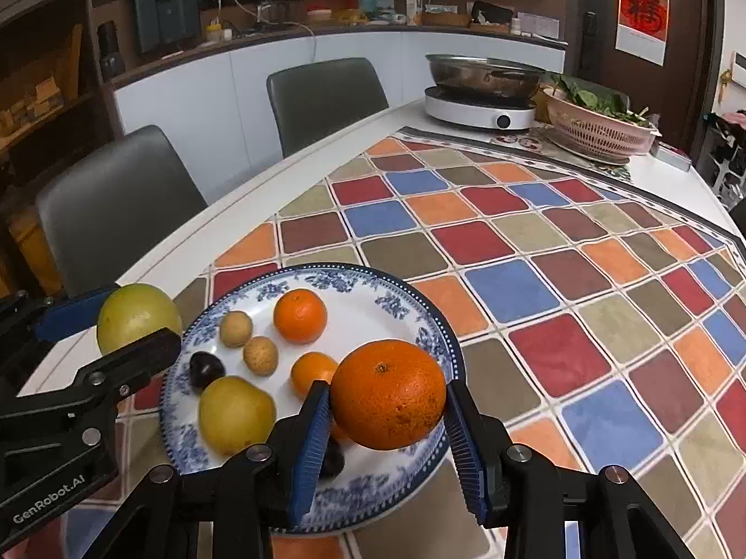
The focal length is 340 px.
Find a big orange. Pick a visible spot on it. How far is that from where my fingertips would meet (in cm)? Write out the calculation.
Where the fingertips would meet: pixel (391, 392), depth ≈ 12.9 cm
Big orange: pixel (388, 394), depth ≈ 9.8 cm
Ahead = object depth − fingertip depth = 9.8 − 12.9 = -3.1 cm
Right of the fingertips ≈ -0.1 cm
Down from the fingertips ≈ -0.8 cm
Total distance = √(ahead² + right² + down²) = √((-3.1)² + (-0.1)² + (-0.8)²) = 3.2 cm
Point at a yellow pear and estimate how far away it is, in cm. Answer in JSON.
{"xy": [236, 415], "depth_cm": 16.3}
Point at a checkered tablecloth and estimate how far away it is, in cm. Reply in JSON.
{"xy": [576, 276], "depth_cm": 29.9}
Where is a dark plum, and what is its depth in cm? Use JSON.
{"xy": [206, 370], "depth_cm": 20.6}
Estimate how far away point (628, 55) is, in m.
1.24
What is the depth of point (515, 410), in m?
0.21
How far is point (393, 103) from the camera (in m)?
1.60
